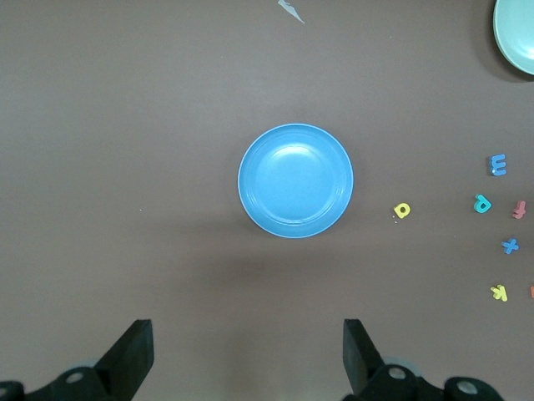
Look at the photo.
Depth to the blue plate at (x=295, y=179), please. approximately 0.570 m
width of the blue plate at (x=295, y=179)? approximately 0.196 m
